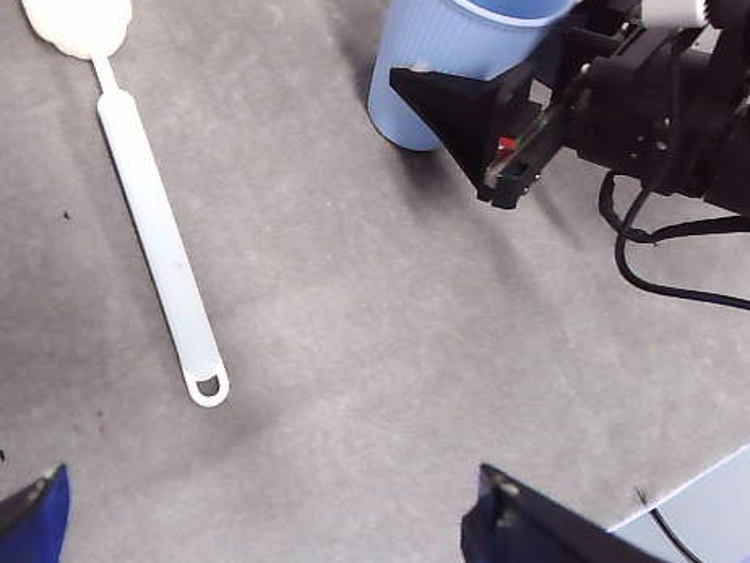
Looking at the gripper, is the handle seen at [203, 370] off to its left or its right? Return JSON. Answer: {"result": "left"}
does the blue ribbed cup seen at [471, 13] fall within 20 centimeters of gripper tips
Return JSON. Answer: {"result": false}
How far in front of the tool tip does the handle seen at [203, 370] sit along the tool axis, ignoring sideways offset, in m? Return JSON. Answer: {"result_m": 0.22}
